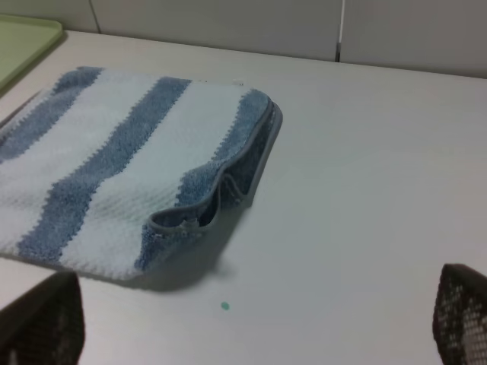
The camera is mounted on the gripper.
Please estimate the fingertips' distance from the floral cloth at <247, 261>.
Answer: No floral cloth visible
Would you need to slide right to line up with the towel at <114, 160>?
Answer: No
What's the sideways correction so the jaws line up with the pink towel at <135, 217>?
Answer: No pink towel visible
